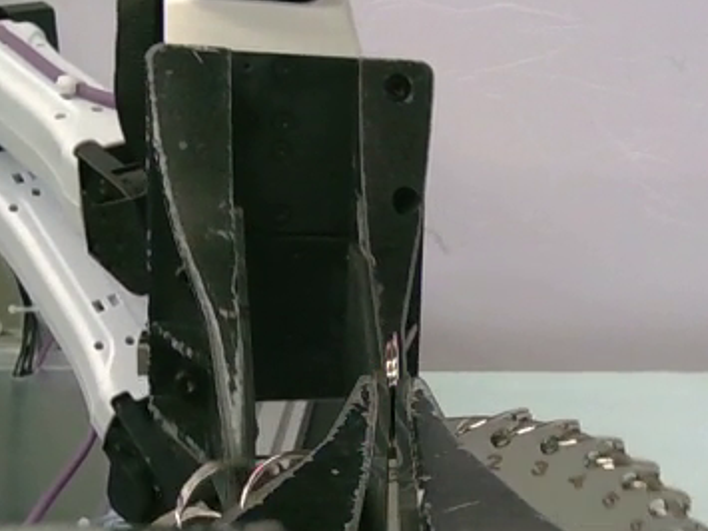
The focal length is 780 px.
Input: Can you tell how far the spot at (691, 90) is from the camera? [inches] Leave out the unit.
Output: 26.1
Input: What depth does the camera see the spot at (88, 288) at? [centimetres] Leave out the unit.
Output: 49.6
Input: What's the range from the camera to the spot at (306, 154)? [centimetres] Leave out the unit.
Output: 23.1
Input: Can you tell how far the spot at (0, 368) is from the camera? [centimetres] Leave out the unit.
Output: 82.7
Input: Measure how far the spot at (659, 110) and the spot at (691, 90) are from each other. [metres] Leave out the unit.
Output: 0.030
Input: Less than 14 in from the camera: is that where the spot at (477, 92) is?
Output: no
